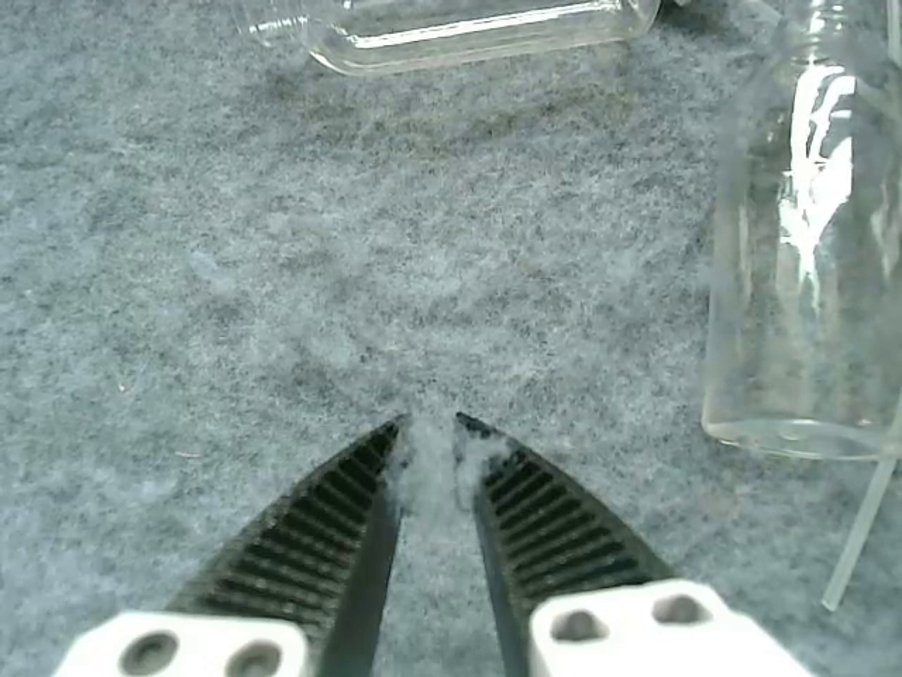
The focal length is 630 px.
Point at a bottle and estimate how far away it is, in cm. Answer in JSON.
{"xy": [355, 35], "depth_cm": 19.4}
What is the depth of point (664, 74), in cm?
18.5
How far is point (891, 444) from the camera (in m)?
0.13
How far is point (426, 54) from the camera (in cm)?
19.1
